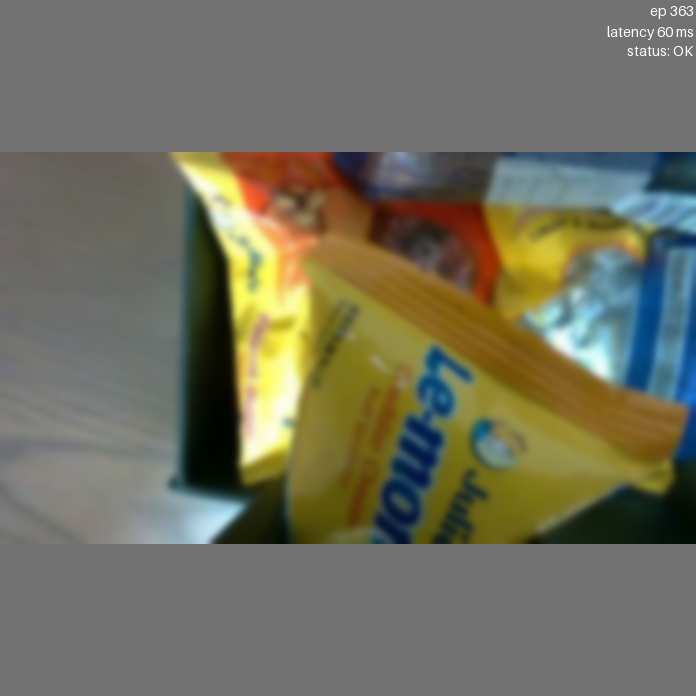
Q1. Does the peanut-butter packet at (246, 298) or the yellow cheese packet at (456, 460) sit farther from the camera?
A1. The peanut-butter packet lies farther out.

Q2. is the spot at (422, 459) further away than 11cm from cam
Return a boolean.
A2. false

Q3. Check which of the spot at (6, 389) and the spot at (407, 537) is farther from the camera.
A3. The spot at (6, 389), by depth.

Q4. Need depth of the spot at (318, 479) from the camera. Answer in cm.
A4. Estimated at 7.2cm.

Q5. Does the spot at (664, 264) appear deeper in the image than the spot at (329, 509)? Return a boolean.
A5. true

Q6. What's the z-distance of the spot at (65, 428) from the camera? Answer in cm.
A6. It's 25.3cm away.

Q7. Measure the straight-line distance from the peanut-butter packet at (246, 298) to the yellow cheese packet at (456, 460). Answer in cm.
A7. About 9.8cm apart.

